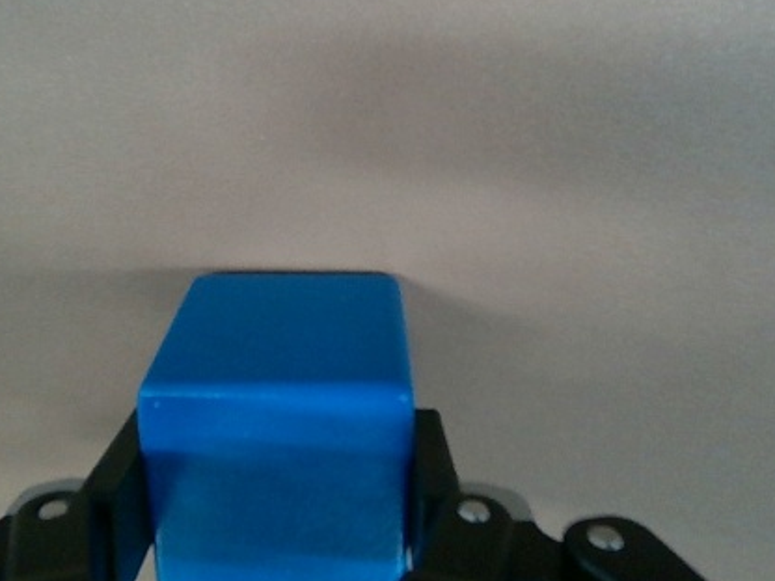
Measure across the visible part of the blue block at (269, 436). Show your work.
Real size ~ 5.1 cm
Edges: (140, 436), (412, 436)
Size in pixels = 412 - 140 = 272 px
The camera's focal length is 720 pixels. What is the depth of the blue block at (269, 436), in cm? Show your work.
Depth = focal length * real size / size in pixels = 720 * 5.1 / 272 = 13.5 cm
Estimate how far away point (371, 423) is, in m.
0.131
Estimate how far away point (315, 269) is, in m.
0.178
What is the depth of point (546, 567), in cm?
10.8
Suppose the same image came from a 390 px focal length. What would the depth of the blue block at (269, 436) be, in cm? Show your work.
Depth = focal length * real size / size in pixels = 390 * 5.1 / 272 = 7.3 cm
